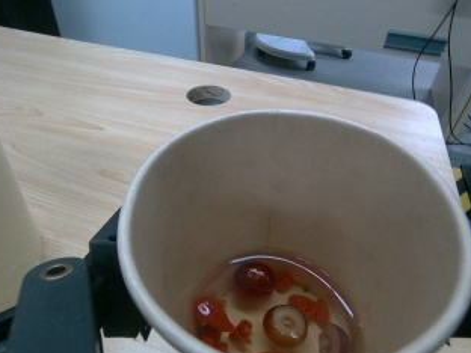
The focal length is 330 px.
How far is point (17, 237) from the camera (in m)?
0.164
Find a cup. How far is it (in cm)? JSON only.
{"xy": [273, 180], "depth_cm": 11.4}
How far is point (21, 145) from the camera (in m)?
0.282
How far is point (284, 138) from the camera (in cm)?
10.3
